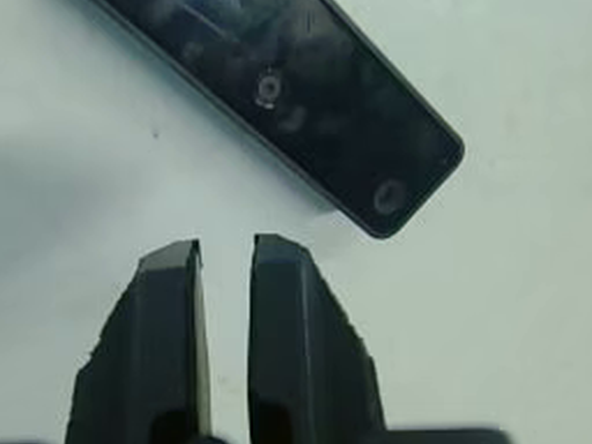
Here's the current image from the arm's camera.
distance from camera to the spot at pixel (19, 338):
15 cm
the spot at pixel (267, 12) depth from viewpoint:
13 cm
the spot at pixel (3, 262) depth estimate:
14 cm
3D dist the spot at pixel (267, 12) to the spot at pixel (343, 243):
6 cm
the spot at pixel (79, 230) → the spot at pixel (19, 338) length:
3 cm
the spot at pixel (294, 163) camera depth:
14 cm
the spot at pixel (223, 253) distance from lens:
16 cm
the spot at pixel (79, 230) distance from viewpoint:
14 cm
